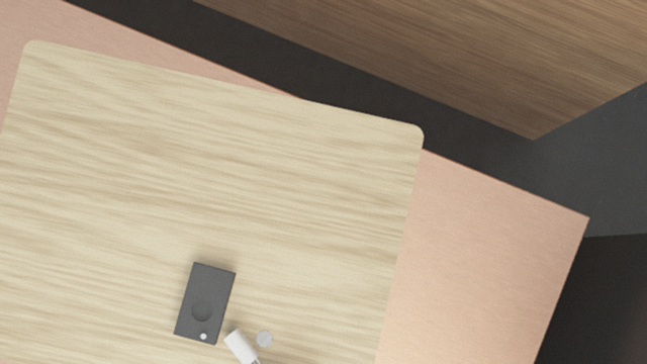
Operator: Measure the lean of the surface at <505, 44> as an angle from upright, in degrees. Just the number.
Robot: 0
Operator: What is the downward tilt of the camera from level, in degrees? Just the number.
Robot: 85
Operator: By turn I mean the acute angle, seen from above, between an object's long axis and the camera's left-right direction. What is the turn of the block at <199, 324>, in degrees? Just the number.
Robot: 75
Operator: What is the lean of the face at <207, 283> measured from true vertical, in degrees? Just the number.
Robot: 90
